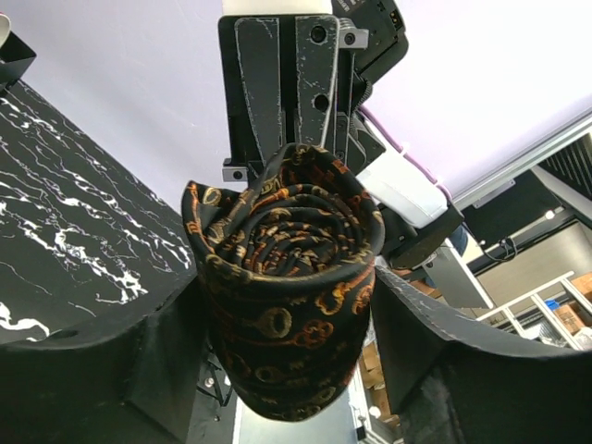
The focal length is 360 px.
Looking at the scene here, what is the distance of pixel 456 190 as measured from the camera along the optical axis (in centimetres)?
85.6

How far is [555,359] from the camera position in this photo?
0.145ft

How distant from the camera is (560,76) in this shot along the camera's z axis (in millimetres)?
714

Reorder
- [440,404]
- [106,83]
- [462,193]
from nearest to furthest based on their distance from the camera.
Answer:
[440,404], [106,83], [462,193]

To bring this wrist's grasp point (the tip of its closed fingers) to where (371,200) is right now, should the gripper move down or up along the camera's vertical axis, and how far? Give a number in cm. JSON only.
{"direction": "up", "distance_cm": 2.8}

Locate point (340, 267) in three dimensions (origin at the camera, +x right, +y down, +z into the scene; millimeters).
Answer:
(12, 11, 96)

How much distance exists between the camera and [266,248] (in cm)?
12.0

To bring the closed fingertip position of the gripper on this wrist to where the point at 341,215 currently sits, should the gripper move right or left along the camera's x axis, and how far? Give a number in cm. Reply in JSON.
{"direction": "right", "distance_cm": 1.8}

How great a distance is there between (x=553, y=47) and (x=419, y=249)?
52.6 cm

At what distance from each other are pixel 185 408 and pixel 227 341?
0.024 meters

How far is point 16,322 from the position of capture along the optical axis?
1.325ft

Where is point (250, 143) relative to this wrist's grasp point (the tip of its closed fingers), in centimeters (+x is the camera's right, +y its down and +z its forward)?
(-2.5, -6.6, 5.8)

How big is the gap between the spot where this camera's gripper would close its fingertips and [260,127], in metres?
0.077

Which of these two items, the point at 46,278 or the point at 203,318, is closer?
the point at 203,318

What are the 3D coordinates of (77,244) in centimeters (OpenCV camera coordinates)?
(-32.6, 2.9, 52.9)

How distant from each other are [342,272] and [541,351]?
0.151 ft

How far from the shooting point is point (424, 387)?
0.284 ft

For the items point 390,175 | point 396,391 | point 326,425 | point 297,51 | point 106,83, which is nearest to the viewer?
point 396,391

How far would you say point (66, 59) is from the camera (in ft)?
2.181

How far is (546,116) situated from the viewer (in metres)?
0.758

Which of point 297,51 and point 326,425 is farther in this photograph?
point 326,425

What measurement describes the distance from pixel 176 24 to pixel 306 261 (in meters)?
0.683

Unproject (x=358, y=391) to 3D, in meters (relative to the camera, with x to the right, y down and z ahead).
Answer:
(0.164, 0.447, 0.965)

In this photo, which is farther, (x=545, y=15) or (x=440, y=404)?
(x=545, y=15)

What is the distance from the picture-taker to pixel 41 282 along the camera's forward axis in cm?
45.4

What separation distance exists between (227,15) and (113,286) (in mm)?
477

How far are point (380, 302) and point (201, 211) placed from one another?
2.77 inches
